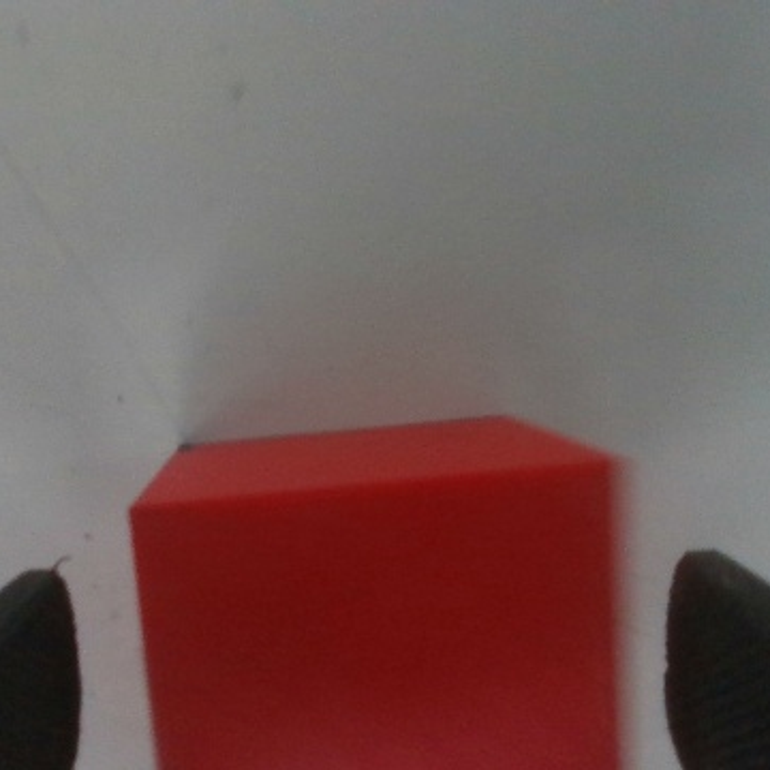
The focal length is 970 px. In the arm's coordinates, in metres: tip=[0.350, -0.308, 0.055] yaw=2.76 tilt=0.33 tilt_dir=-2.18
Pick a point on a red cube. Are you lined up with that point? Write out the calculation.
Red cube: at (373, 587)
Going straight down, the gripper lands at: (381, 622)
Gap right in the image ≈ -0.001 m
Gap up in the image ≈ 0.008 m
Image right, in the arm's axes = (cos(yaw), sin(yaw)) = (cos(2.76), sin(2.76)) = (-0.928, 0.372)
Image up, in the arm's axes = (-sin(yaw), cos(yaw)) = (-0.372, -0.928)
Move = gap right * image right + gap up * image up = -0.001 * (-0.928, 0.372) + 0.008 * (-0.372, -0.928) = (-0.002, -0.008) m
Target = tip + move = (0.350, -0.308) + (-0.002, -0.008) = (0.348, -0.316) m
Distance to move = sqrt((-0.002)^2 + (-0.008)^2) = 0.008 m
Lined up (within 0.02 m)? 0.008 < 0.02, so yes
